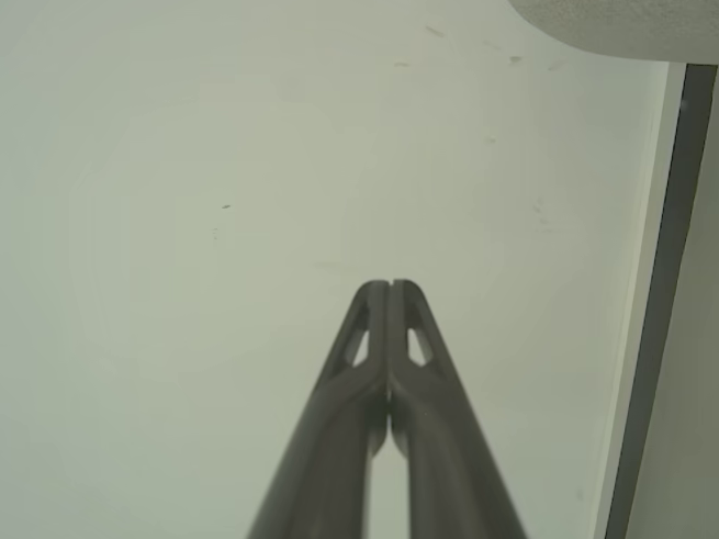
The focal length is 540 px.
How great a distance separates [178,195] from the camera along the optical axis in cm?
63.5

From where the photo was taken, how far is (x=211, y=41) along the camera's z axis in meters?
0.567

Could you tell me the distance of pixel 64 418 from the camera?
0.752 m

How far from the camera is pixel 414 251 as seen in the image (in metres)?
0.666

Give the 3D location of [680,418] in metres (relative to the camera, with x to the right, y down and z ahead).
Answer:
(0.463, 0.216, 0.720)

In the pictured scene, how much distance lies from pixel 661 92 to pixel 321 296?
1.559 ft

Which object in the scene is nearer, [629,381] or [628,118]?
[628,118]

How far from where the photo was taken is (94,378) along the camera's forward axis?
73.0 cm

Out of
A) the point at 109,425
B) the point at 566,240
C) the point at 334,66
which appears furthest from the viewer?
the point at 109,425

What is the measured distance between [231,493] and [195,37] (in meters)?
0.635

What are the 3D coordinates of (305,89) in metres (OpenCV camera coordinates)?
(-0.056, -0.194, 0.586)

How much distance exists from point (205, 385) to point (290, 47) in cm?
44.8

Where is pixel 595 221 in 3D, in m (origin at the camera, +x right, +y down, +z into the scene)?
(0.299, -0.062, 0.650)

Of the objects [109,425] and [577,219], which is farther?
[109,425]

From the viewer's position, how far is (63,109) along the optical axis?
0.591 m

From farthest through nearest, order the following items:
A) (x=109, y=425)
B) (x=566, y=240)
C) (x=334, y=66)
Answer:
(x=109, y=425)
(x=566, y=240)
(x=334, y=66)

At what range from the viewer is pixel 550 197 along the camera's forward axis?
63.7 centimetres

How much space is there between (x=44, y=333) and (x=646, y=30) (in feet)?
2.369

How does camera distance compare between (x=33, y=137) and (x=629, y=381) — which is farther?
(x=629, y=381)

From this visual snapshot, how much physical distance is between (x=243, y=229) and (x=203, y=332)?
15.3 centimetres

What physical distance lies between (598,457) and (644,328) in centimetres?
25.0

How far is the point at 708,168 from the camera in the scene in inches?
24.33

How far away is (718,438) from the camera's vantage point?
2.093 ft
